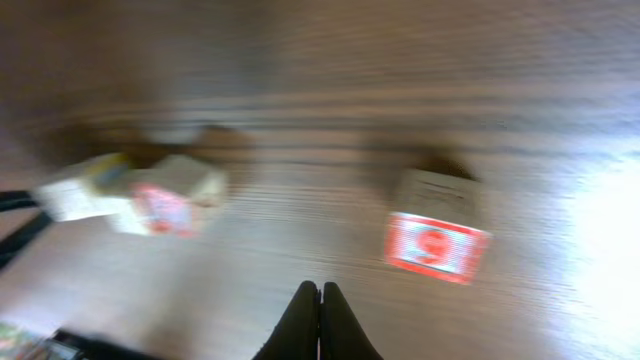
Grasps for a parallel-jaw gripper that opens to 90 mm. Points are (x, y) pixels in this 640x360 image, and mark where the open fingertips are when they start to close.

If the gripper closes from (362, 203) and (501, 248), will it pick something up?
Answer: Yes

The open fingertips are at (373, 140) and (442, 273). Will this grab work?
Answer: Yes

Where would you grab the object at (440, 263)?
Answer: [[374, 194], [495, 224]]

